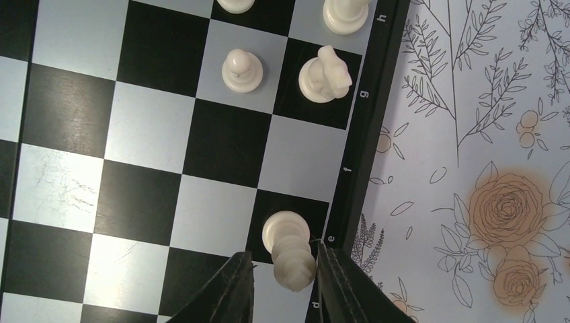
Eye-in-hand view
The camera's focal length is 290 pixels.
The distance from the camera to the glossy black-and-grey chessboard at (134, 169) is 118 millimeters.
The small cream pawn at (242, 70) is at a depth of 99 millimeters.
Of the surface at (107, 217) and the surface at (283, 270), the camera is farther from the surface at (107, 217).
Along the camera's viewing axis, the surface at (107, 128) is 115 millimeters out.
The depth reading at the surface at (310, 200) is 124 millimeters.
